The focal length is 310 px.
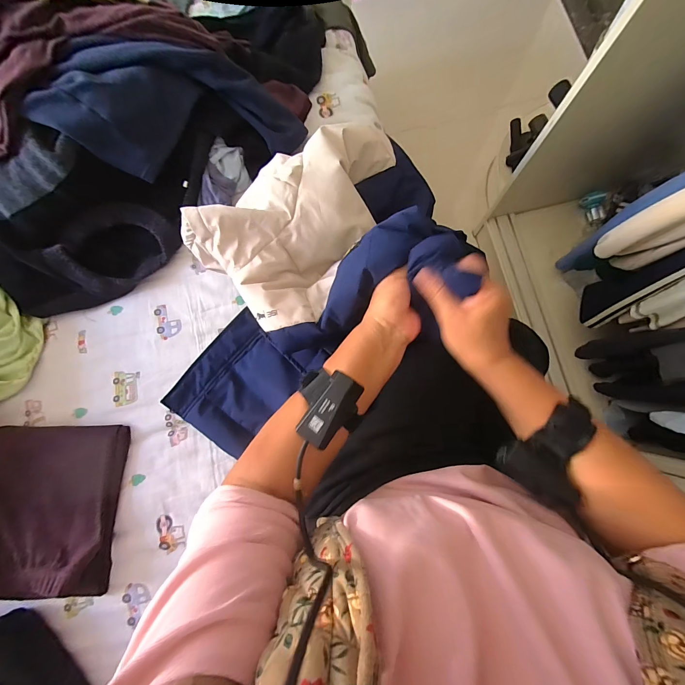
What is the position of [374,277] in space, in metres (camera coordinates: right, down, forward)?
(0.035, -0.073, 0.343)

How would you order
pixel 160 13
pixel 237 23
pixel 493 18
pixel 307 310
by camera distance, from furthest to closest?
pixel 493 18
pixel 237 23
pixel 160 13
pixel 307 310

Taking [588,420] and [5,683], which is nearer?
[588,420]

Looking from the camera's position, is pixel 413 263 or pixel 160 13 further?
pixel 160 13

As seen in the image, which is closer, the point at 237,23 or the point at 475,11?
the point at 237,23

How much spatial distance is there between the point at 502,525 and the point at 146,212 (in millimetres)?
673

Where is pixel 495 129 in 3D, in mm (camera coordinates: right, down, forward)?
(1052, -1465, 2123)

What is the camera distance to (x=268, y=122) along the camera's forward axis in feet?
1.739

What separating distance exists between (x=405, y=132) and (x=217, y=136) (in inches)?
90.67

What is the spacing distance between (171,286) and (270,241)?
249 millimetres

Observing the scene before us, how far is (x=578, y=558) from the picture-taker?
200 mm

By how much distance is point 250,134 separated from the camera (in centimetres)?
53.8

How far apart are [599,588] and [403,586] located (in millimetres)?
117

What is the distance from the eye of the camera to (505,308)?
0.307m

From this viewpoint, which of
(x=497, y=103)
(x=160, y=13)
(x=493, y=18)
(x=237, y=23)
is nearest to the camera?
(x=160, y=13)

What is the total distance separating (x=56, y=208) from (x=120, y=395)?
33.4 centimetres

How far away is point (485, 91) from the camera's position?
6.463 ft

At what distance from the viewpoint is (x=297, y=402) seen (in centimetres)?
32.1

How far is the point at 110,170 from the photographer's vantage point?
0.509 meters

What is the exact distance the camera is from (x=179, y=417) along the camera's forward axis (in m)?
0.519

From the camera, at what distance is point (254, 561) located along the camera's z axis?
0.218 m

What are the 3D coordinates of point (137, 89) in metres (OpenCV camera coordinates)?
(-0.313, -0.387, 0.472)

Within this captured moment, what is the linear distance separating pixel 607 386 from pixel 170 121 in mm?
1133
